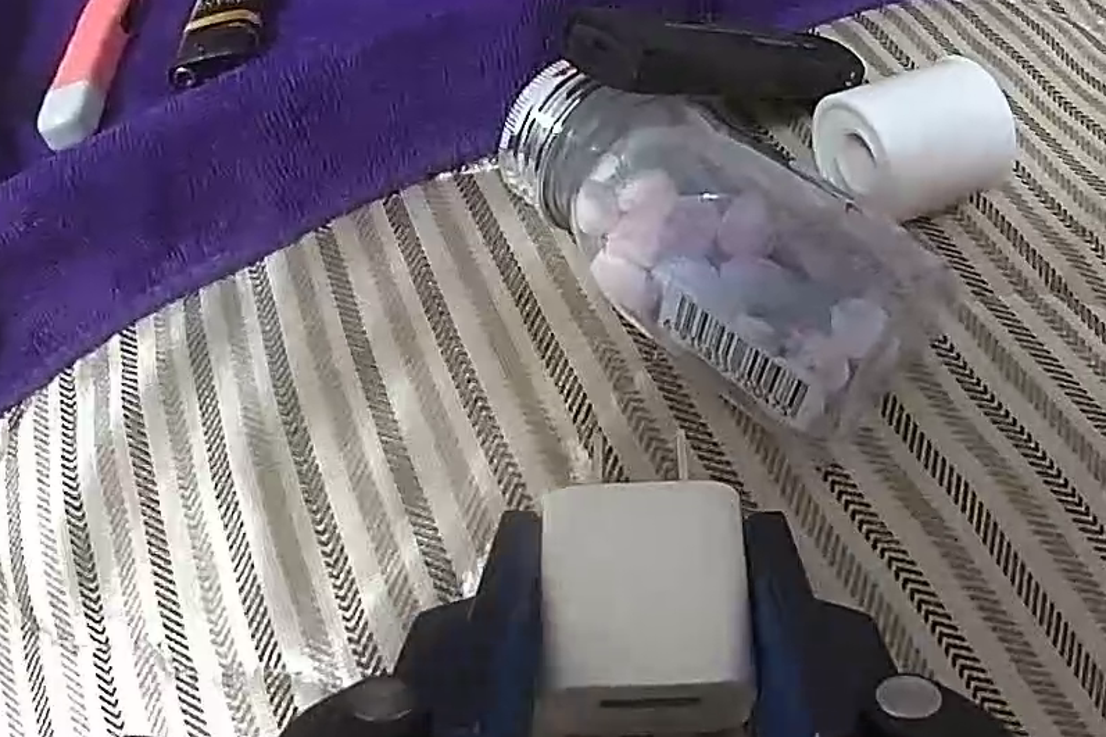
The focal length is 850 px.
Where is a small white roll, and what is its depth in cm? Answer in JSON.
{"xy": [912, 142], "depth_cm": 14.7}
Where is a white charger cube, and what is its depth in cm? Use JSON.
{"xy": [650, 625], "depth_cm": 9.9}
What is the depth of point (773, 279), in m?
0.124
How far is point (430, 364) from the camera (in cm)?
14.9
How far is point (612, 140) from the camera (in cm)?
13.9
